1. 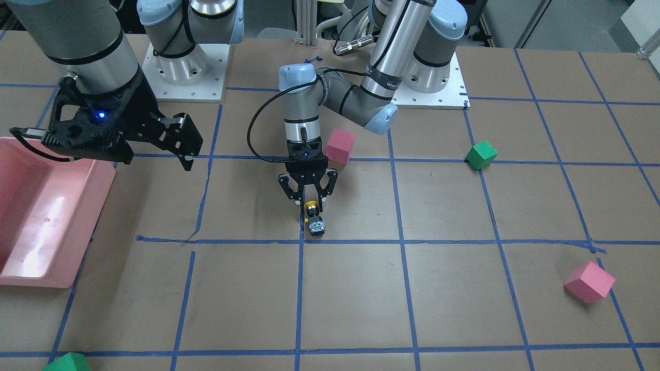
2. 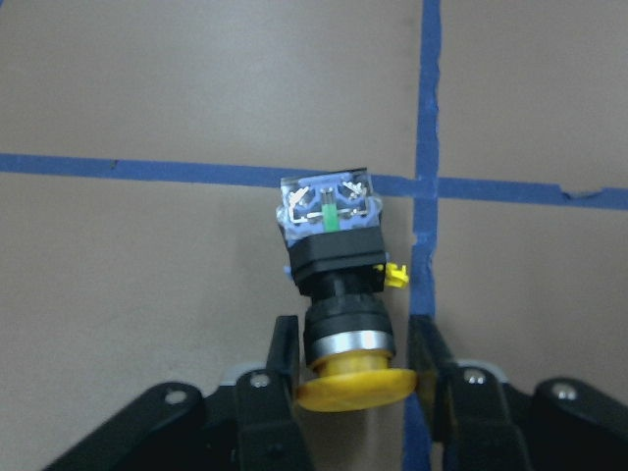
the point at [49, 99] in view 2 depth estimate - 22.3 cm
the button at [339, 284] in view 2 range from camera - 14.7 cm
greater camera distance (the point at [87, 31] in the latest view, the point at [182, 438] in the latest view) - the point at [87, 31] in the latest view
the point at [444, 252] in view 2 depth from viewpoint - 17.9 cm
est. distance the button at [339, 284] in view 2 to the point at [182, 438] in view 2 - 6.7 cm
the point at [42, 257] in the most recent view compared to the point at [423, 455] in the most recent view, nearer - the point at [423, 455] in the most recent view
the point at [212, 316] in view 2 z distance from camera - 17.6 cm
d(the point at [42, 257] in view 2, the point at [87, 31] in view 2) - 12.5 cm
